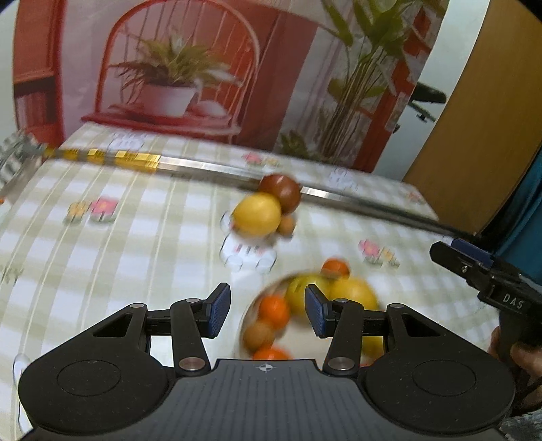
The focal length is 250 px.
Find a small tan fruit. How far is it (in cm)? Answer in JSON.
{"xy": [287, 225], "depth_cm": 33.2}
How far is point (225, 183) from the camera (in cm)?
38.8
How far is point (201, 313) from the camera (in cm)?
9.4
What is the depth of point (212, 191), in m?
0.364
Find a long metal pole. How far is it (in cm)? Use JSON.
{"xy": [356, 200], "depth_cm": 42.7}
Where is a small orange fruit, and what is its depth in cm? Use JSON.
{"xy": [334, 268], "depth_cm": 28.8}
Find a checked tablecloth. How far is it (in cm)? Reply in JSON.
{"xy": [142, 244], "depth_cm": 26.3}
